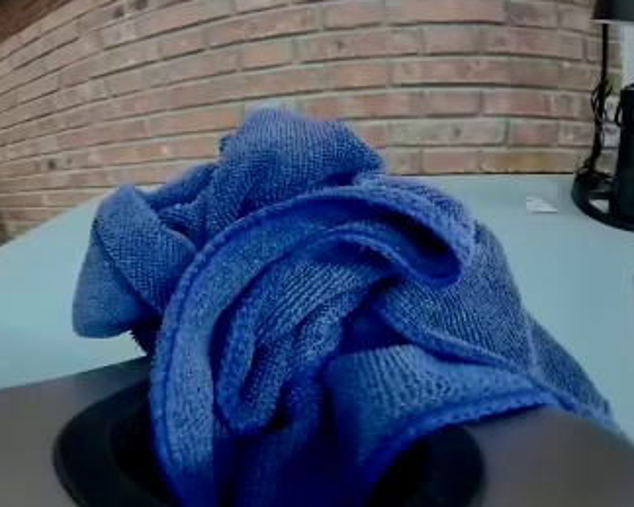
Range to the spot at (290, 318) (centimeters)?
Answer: 9.1 centimeters, roughly.
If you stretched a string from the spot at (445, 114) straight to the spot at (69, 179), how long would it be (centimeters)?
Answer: About 104.0 centimeters, straight-line.
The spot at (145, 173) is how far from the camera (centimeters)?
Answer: Somewhere near 66.5 centimeters.
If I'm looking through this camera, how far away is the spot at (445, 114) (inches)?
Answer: Around 20.5 inches.
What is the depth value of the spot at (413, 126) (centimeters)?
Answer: Roughly 54.0 centimeters from the viewpoint.
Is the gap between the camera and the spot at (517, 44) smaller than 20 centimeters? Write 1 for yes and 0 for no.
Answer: 0
